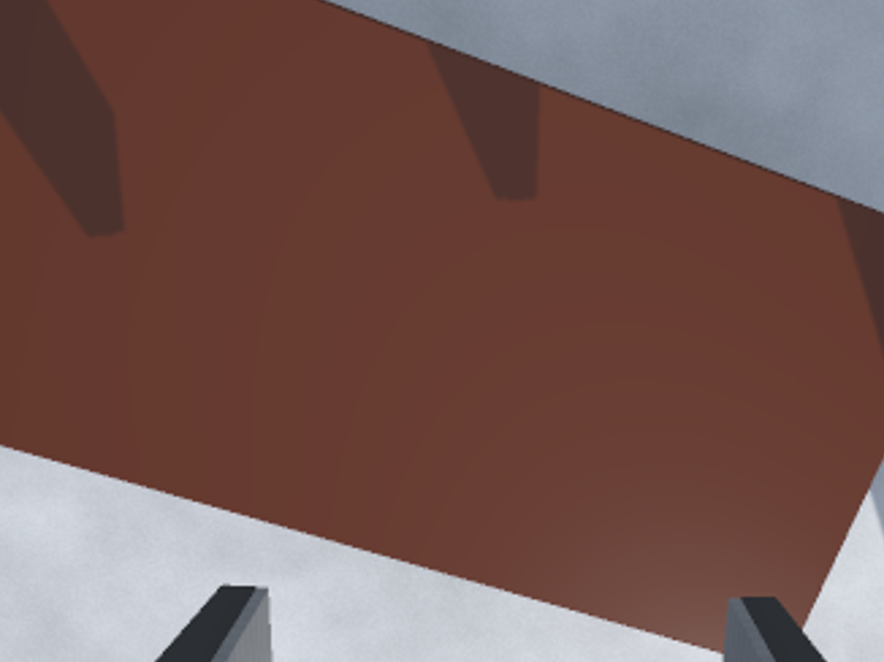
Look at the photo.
1. sideways + vertical offset from gripper axis to the box near x=307, y=259
Measure in centimetres. No need to be exact.
4 to the left, 6 up
2. sideways + vertical offset from gripper axis to the point at x=435, y=386
Measure in centimetres. No need to be exact.
1 to the left, 3 up
3. Quick check: fingertips to the box near x=307, y=259, along the approach axis, how far, in centimetres? No need to be exact.
4
4. By how much should the gripper move forward to bring its tips level with the point at x=587, y=579, in centimetres? No need to be exact.
5
5. gripper has to go right for the point at x=587, y=579?
Yes
